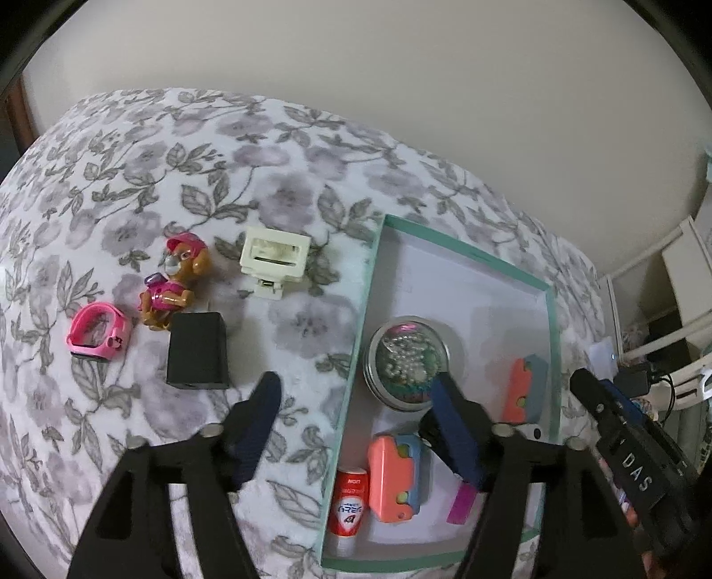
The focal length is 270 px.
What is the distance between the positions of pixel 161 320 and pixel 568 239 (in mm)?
620

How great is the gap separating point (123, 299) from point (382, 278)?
23.7 centimetres

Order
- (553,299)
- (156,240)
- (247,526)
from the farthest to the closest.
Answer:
(553,299)
(156,240)
(247,526)

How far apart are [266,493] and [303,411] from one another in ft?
0.236

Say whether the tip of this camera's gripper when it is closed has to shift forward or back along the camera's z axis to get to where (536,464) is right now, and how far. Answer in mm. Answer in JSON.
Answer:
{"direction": "back", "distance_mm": 74}

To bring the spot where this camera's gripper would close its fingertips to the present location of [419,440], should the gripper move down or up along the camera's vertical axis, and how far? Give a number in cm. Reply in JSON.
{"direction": "down", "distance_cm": 6.4}

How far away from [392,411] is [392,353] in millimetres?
49

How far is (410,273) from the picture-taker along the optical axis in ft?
0.833

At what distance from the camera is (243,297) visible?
207 mm

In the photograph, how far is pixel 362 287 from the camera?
238 millimetres

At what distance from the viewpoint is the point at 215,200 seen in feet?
0.762

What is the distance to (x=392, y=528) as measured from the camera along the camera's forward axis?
0.542 feet

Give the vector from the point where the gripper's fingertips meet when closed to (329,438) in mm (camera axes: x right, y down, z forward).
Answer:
(-18, 63, 56)

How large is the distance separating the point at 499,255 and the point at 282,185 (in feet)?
0.884

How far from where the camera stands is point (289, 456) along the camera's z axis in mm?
173

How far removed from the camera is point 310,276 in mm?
229

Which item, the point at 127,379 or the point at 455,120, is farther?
the point at 455,120

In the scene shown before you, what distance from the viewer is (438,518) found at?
6.91 inches

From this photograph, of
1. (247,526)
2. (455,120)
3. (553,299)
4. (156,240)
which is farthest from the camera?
(455,120)

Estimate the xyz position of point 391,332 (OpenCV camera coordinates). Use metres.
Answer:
(0.027, 0.020, 0.200)

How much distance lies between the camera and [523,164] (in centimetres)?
32.8

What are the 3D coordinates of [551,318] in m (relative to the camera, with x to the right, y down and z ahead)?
(0.234, 0.015, 0.264)

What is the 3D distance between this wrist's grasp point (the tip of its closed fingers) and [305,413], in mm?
81

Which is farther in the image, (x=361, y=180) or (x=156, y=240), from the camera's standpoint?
(x=361, y=180)

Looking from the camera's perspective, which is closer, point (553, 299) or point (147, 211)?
point (147, 211)

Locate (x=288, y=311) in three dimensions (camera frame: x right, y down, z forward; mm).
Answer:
(-53, 4, 213)

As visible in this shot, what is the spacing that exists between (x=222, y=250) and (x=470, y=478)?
236 mm
